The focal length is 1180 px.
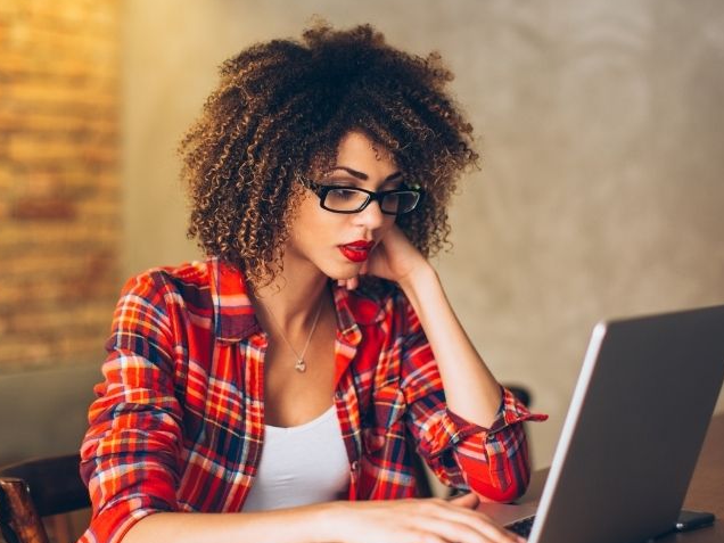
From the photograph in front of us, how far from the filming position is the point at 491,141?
4493 millimetres

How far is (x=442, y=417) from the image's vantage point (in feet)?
6.28

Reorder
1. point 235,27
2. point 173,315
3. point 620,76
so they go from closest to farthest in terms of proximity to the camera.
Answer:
point 173,315
point 620,76
point 235,27

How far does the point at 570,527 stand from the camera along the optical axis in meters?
1.10

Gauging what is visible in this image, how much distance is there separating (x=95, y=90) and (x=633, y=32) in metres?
2.31

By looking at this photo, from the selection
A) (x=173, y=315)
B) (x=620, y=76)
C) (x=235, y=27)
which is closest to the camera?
(x=173, y=315)

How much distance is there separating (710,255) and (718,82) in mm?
597

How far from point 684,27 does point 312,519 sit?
3269 millimetres

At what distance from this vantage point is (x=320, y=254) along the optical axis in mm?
1833

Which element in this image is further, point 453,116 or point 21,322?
point 21,322

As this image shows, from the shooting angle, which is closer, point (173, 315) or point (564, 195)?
point (173, 315)

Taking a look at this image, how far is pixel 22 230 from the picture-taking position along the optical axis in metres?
4.72

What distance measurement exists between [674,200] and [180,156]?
2.49m

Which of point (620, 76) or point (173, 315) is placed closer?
point (173, 315)

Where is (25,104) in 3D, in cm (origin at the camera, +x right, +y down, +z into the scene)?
(-134, -67, 472)

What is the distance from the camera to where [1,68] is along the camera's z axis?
4.62m

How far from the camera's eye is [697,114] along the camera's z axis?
4109 mm

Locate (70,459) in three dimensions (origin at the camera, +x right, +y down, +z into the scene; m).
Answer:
(-0.40, 0.26, 1.62)

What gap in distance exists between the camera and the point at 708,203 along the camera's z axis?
13.5 ft

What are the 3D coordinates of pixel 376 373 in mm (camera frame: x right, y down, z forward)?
(24, 171, 1976)

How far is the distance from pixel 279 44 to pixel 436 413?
26.3 inches

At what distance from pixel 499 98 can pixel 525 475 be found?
2.86 metres

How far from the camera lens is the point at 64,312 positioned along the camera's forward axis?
4.96 metres
